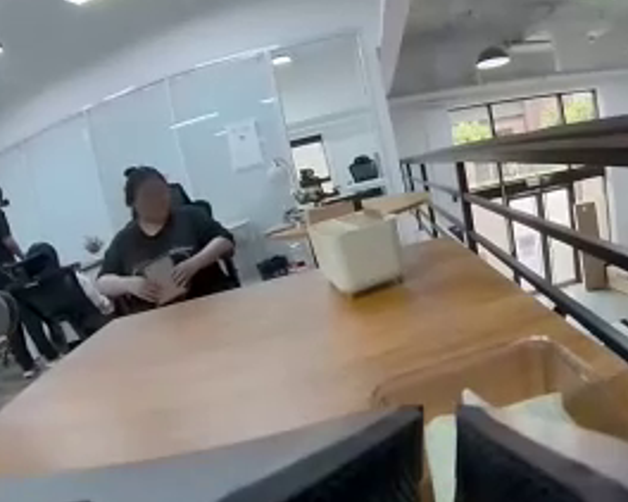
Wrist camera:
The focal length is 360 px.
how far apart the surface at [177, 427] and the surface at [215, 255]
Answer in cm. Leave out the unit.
147.9
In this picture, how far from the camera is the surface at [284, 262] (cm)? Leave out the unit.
377.2
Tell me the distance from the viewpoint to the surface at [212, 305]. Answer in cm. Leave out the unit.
93.7
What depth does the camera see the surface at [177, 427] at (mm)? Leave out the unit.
446
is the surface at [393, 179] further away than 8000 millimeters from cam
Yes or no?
No.
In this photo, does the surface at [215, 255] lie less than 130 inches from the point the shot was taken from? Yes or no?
Yes.
